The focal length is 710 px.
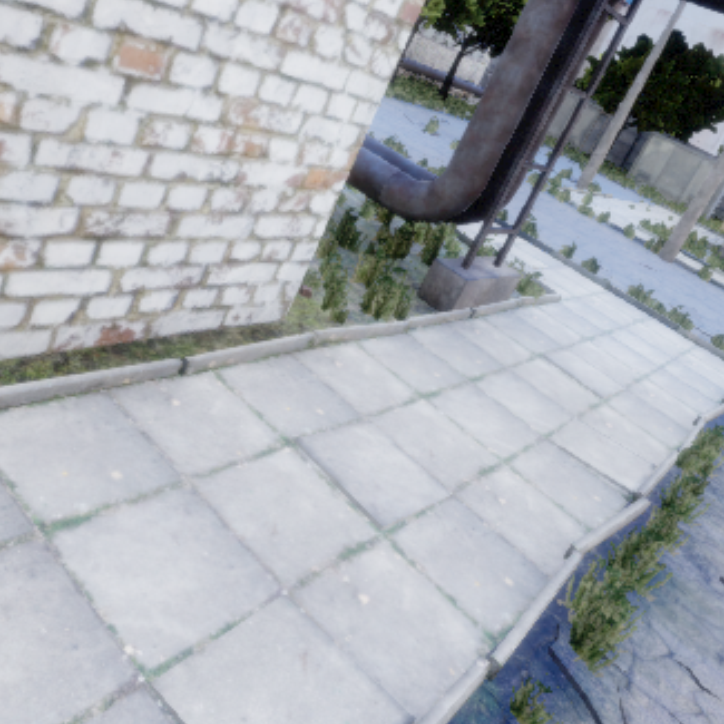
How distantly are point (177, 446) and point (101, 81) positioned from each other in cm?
247

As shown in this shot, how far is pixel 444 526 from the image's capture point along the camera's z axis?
5611 millimetres

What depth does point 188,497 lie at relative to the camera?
186 inches

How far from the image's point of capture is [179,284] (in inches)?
232

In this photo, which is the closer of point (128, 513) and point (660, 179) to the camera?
point (128, 513)

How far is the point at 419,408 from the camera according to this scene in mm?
7014

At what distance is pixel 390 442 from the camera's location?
6.25m

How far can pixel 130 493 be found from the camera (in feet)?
14.9

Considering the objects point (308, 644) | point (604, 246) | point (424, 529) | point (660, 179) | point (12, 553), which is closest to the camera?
point (12, 553)

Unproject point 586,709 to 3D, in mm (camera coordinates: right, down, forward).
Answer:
(1378, 2073, 4686)

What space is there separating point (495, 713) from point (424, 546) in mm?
1210

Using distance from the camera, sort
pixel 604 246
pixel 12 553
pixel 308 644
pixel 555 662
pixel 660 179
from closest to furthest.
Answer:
pixel 12 553 < pixel 308 644 < pixel 555 662 < pixel 604 246 < pixel 660 179

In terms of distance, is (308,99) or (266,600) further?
(308,99)

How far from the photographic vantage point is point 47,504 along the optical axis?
166 inches

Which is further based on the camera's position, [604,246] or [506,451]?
[604,246]

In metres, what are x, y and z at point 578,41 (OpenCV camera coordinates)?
(2.62, -3.90, 8.12)

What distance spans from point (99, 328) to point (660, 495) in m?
5.55

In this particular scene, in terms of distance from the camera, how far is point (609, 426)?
861 cm

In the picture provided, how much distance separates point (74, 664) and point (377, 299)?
549 centimetres

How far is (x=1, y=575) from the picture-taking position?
375 centimetres

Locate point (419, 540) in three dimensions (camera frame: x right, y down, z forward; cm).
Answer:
(42, 124, 536)

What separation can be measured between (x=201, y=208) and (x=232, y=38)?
1360mm

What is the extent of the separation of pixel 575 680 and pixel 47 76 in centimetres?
483
